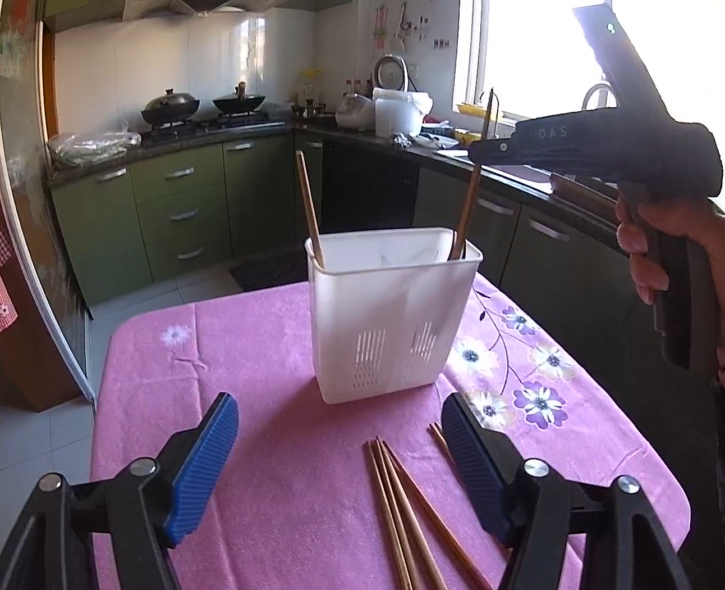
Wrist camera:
Q1. Quick sanity check: the spot at (109, 164) more than 110 inches out from the camera?
1) No
2) Yes
A1. 1

Q2. Is the spot at (86, 470) nearer the camera than the spot at (148, 182), or is it the reverse?
1) the spot at (86, 470)
2) the spot at (148, 182)
A2. 1

Q3. Does the spot at (133, 109) lie beyond 120 inches of the camera?
1) Yes
2) No
A3. 2

Q4. Estimate the camera's range to the spot at (278, 261).
1) 76.8 inches
2) 44.9 inches
3) 26.2 inches
4) 131.4 inches
A4. 1

Q5. Range to the spot at (551, 459)?
1) 3.6 inches
2) 6.4 inches
3) 11.3 inches
4) 2.1 inches
A5. 3

